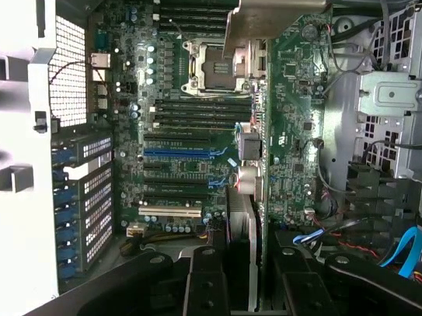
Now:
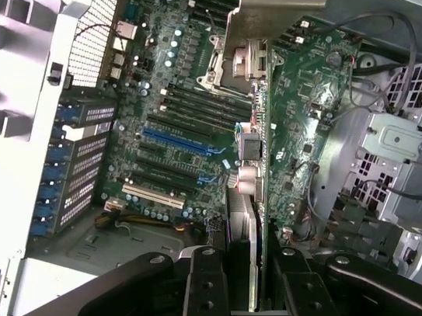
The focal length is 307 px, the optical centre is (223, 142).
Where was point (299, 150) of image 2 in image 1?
[299, 130]
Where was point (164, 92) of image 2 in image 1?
[153, 109]
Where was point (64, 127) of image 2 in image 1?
[65, 169]
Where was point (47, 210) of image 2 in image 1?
[70, 251]
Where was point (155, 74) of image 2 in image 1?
[140, 94]
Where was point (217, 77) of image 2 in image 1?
[200, 81]
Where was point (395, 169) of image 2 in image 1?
[398, 124]
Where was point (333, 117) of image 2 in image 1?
[324, 89]
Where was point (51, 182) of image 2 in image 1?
[67, 224]
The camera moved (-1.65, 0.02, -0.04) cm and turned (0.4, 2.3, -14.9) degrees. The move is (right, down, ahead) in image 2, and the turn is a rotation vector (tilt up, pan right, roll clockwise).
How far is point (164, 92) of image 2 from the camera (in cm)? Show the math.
Match in image 1: (153, 109)
Lens distortion: small
Without the rotation = (153, 109) rotated by (-0.4, -2.3, 14.9) degrees = (151, 92)
Disparity in x = 151 - 164 = -13 px
Pixels from centre = 151 - 223 = -72 px
Depth = (focal length * move right - pixels from centre * move ahead) / disparity = (307 * (-1.65) - (-72) * (-0.04)) / (-13) = (-506.55 - 2.88) / (-13) = -509.43 / (-13) = 39.2 cm
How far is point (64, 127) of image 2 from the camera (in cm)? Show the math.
Match in image 1: (65, 169)
Lens distortion: small
Without the rotation = (65, 169) rotated by (-0.4, -2.3, 14.9) degrees = (47, 128)
Disparity in x = 47 - 64 = -17 px
Pixels from centre = 47 - 223 = -176 px
Depth = (focal length * move right - pixels from centre * move ahead) / disparity = (307 * (-1.65) - (-176) * (-0.04)) / (-17) = (-506.55 - 7.04) / (-17) = -513.59 / (-17) = 30.2 cm
